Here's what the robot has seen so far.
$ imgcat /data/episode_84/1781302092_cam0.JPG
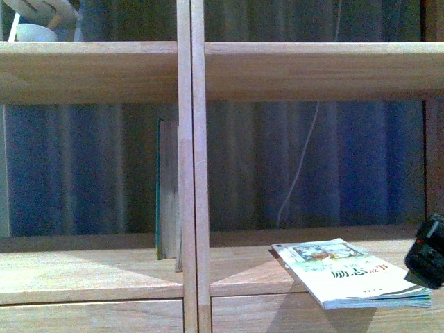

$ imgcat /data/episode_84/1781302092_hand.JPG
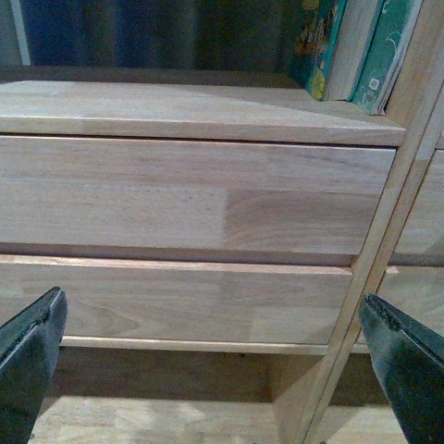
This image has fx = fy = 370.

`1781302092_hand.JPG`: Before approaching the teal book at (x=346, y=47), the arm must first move 17.9 centimeters right and 3.9 centimeters up.
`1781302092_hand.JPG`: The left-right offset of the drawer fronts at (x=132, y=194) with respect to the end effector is 6.0 centimeters left.
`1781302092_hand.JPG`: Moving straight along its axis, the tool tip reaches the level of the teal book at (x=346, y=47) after 37.8 centimeters.
